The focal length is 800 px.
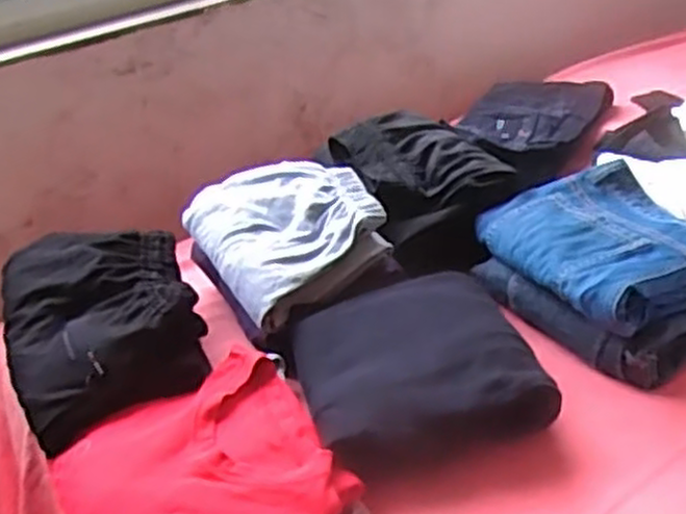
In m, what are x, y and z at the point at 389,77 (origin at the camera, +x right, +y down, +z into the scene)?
(0.085, -0.324, 1.447)

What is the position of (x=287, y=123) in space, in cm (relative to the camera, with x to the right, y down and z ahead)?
(-9.3, -22.5, 135.2)

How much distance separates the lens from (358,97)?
4.612ft

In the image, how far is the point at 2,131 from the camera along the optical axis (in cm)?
107.6

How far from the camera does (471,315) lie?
0.794m

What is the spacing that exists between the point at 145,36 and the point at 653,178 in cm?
71.1

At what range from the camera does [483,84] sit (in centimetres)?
155.5

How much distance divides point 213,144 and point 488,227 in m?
0.565

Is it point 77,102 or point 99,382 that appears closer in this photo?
point 99,382

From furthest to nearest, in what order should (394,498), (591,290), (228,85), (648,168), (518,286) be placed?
(228,85) > (648,168) > (518,286) > (591,290) > (394,498)

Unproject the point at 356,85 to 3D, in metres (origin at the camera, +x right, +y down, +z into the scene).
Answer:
(0.024, -0.298, 1.399)

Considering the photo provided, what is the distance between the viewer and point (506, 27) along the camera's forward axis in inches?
60.61

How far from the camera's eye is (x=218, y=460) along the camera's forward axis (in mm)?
685

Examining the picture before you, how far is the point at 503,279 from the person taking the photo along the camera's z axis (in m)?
0.897

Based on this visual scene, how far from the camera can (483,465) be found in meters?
0.692

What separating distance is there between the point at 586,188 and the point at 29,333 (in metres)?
0.636

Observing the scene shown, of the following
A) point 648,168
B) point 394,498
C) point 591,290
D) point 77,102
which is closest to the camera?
point 394,498

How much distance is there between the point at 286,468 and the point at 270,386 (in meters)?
0.111

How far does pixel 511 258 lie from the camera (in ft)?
2.813

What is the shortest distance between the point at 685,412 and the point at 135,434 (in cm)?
49.9

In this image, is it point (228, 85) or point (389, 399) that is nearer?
point (389, 399)

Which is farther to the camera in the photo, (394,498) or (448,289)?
(448,289)

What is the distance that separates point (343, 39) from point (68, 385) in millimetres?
803
